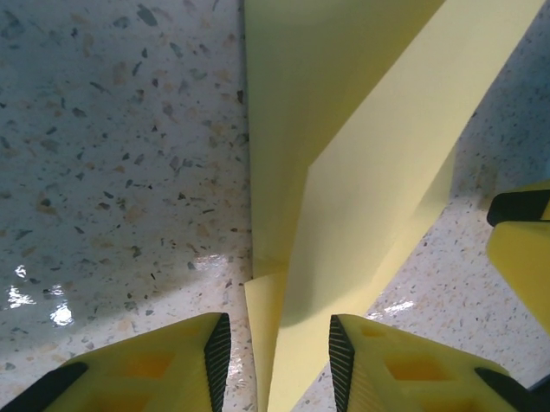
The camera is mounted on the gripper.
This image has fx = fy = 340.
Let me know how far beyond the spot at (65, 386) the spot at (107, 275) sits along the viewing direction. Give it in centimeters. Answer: 3.9 centimetres.
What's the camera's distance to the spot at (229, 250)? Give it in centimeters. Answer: 10.9 centimetres.
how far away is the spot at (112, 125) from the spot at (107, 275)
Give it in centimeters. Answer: 4.2 centimetres.
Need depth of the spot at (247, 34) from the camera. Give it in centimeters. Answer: 8.9 centimetres.
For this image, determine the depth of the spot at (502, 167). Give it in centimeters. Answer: 16.1 centimetres.
